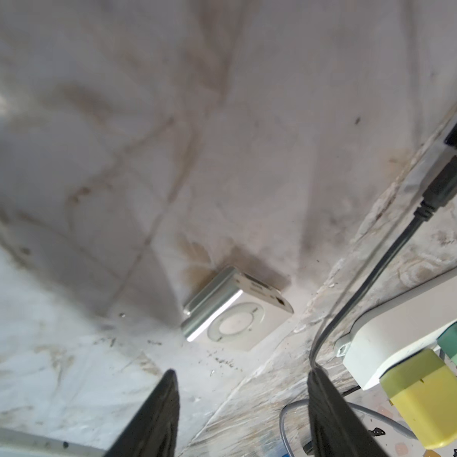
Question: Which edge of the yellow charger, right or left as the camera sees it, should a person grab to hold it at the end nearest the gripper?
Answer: left

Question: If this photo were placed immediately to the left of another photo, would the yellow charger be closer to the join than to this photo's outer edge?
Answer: yes

